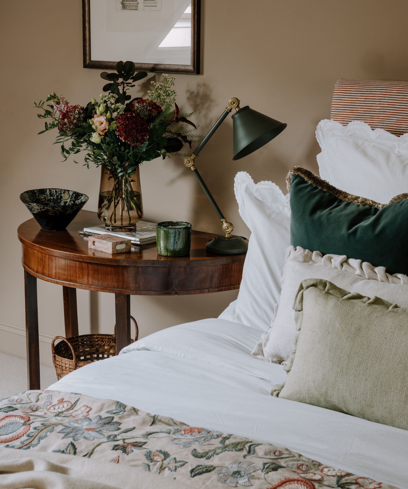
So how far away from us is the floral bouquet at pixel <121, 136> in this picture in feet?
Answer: 7.9 ft
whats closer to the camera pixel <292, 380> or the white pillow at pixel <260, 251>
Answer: pixel <292, 380>
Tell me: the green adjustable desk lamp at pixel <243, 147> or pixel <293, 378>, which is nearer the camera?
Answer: pixel <293, 378>
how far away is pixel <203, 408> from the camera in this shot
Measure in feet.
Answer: 5.7 ft
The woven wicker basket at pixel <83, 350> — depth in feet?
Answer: 9.3 ft
